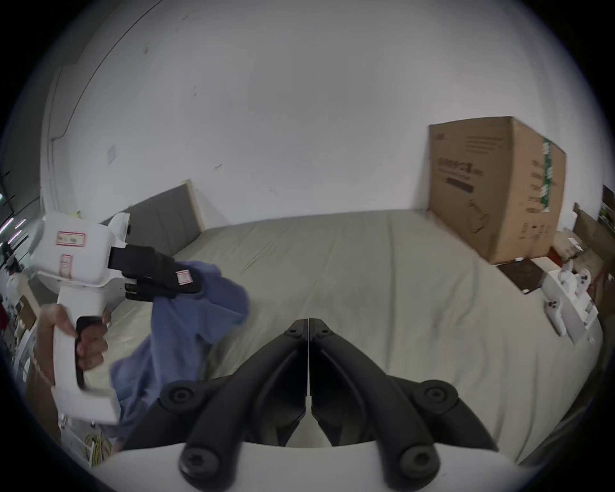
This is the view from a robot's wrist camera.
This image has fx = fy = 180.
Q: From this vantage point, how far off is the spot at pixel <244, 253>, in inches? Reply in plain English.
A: The camera's distance to the spot at pixel <244, 253> comes out to 28.4 in.
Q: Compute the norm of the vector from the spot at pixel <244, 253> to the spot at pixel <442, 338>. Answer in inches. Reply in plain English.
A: Measured point to point, the spot at pixel <244, 253> and the spot at pixel <442, 338> are 28.2 in apart.
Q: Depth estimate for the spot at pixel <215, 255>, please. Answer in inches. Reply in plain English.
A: The distance from the camera to the spot at pixel <215, 255> is 29.5 in.
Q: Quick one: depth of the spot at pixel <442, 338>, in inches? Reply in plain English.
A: The spot at pixel <442, 338> is at a depth of 10.7 in.
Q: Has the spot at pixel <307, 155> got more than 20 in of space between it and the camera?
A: Yes
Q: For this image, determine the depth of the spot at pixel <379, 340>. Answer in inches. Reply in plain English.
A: Along the camera's viewing axis, the spot at pixel <379, 340> is 12.2 in out.
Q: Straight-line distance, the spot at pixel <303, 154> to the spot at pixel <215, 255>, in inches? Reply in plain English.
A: In the real scene, the spot at pixel <303, 154> and the spot at pixel <215, 255> are separated by 26.6 in, point to point.
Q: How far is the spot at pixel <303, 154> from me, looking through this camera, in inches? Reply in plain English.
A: In camera coordinates, the spot at pixel <303, 154> has a depth of 35.1 in.
